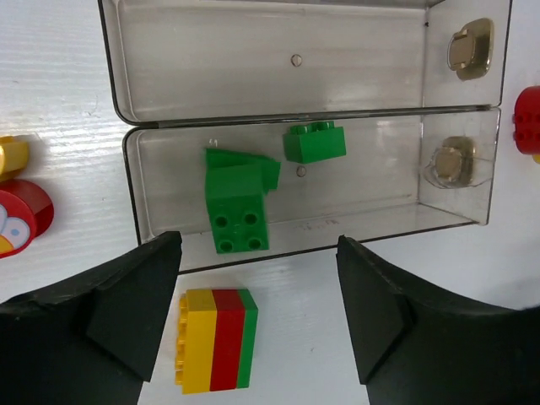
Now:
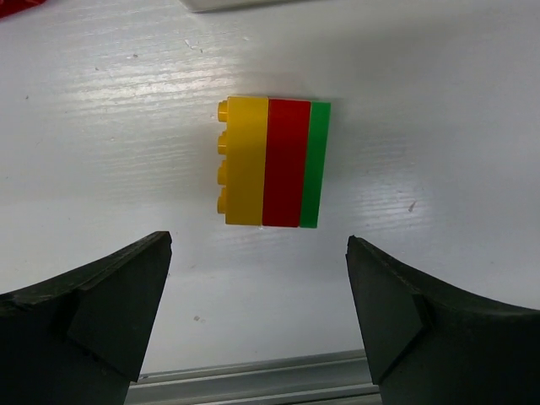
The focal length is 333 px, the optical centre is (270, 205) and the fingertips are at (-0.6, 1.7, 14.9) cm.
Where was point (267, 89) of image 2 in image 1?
[210, 285]
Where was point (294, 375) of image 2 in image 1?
out of view
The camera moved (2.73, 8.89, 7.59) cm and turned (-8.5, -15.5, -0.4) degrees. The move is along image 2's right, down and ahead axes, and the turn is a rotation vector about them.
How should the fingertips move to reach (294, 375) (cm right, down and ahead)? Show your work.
Same point in image 1: out of view, so can't triangulate
Estimated depth ~ 25.7 cm
Right of the camera ~ 1.9 cm
Down from the camera ~ 13.3 cm
From the fingertips = (right, down, depth) - fingertips = (1.9, 13.3, 25.7) - (-0.6, 1.7, 14.9) = (2.5, 11.6, 10.8) cm
Between the fingers? no
